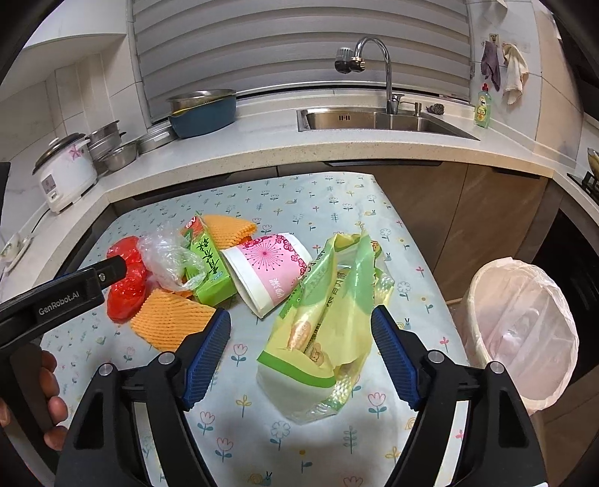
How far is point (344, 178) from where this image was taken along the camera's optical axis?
45.5 cm

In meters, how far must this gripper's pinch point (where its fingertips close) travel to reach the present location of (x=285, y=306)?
0.043

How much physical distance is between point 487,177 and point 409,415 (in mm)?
675

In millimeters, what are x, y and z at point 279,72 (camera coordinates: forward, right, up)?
(788, -95, 777)

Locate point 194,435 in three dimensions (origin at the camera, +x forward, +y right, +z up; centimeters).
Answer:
(14.3, -9.5, -16.5)

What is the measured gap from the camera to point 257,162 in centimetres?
46.8

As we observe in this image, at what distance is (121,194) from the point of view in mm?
480

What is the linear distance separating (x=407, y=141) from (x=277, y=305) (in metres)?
0.448

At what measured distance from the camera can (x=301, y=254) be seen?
10.19 inches

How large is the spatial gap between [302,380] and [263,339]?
0.094m

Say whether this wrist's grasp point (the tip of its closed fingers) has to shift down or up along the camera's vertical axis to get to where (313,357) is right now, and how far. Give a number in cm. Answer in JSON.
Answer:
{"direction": "down", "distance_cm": 3.4}

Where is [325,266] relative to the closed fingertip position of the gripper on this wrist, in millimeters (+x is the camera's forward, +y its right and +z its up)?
(47, 17, 25)

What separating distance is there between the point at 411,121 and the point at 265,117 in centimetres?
59.6

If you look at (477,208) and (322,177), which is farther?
(477,208)

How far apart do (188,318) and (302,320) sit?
13.0 cm

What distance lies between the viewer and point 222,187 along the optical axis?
1.598 feet

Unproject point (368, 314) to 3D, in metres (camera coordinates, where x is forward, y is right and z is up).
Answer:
(0.143, 0.044, -0.041)

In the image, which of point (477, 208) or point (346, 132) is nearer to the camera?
point (346, 132)

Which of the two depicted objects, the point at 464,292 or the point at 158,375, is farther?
the point at 464,292

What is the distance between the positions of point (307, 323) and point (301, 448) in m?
0.108

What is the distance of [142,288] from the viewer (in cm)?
25.2

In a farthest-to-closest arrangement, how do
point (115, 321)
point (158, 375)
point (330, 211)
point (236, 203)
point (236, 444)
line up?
point (236, 203)
point (330, 211)
point (115, 321)
point (236, 444)
point (158, 375)

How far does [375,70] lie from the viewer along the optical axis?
771 mm

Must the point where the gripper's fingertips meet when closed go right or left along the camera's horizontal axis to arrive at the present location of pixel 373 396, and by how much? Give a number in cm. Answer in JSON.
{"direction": "right", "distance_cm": 6.1}

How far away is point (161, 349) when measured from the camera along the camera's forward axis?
20.5 cm

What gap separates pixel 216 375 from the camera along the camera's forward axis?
19.0 cm

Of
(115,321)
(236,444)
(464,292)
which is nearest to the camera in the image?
(236,444)
